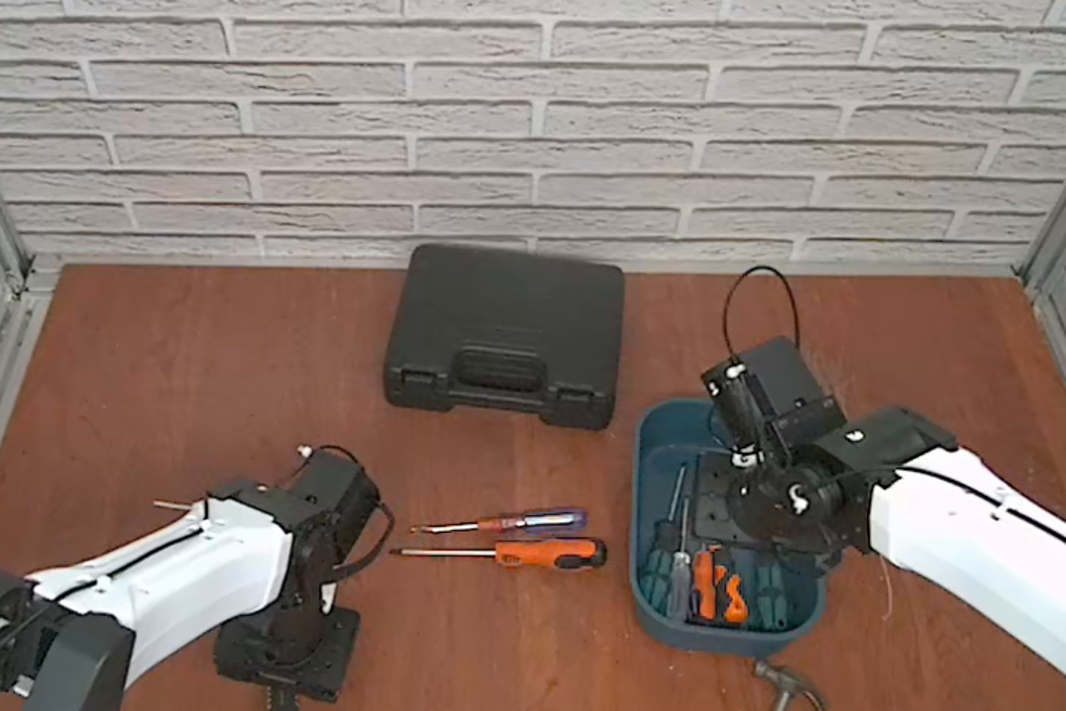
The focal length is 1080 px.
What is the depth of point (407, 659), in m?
0.936
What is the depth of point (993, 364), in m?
1.155
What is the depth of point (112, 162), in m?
1.166
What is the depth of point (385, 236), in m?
1.244
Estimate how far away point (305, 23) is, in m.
1.036
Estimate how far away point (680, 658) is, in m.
0.940
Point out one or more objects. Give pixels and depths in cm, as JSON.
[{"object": "black plastic tool case", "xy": [450, 300], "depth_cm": 116.4}]
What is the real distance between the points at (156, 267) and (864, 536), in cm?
89.9
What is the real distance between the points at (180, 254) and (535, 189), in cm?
42.7
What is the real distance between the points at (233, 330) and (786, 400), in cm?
66.8
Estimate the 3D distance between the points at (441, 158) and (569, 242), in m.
0.192
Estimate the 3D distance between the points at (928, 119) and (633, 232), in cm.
33.0
